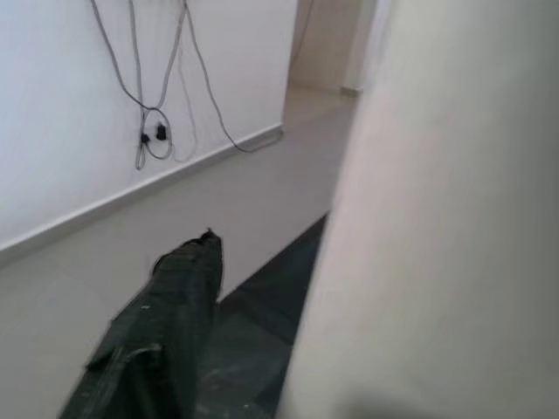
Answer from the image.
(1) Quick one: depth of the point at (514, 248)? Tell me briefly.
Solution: It's about 5.1 cm away.
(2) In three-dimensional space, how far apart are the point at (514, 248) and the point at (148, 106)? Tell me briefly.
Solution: I'd say 140.1 cm.
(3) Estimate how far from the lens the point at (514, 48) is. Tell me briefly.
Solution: Its depth is about 7.2 cm.
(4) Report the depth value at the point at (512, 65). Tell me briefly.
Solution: It's roughly 7.1 cm from the lens.
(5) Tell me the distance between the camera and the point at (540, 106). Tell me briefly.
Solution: About 6.9 cm from the camera.
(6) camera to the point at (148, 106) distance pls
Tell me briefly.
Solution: Its depth is about 129.4 cm.
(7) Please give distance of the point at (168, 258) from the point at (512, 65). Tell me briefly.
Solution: Somewhere around 8.7 cm.
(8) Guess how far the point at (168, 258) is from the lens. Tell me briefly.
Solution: 8.7 cm from the camera.
